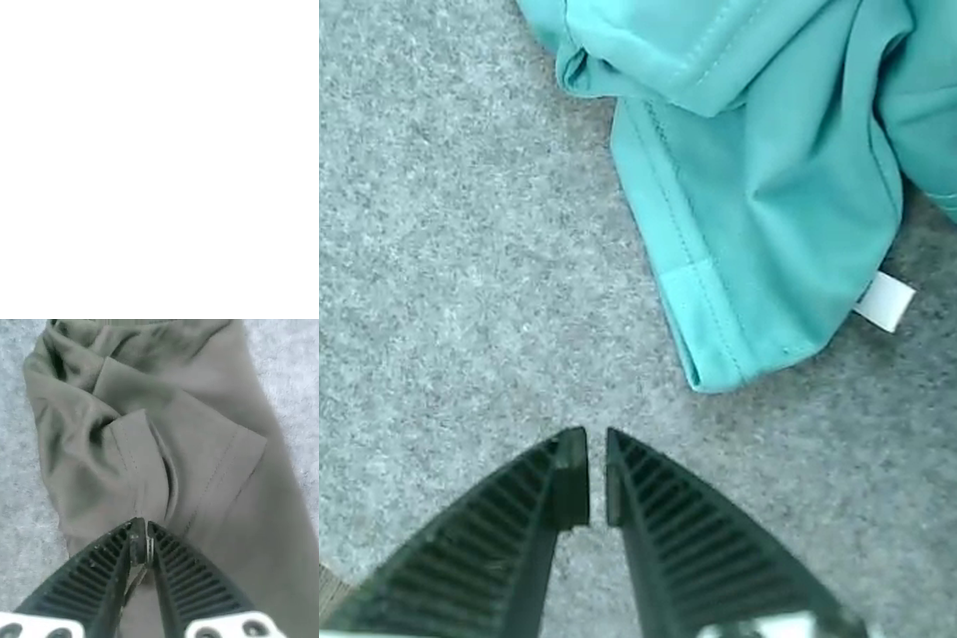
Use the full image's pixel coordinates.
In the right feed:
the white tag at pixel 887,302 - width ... 0.012 m
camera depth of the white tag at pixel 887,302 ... 0.180 m
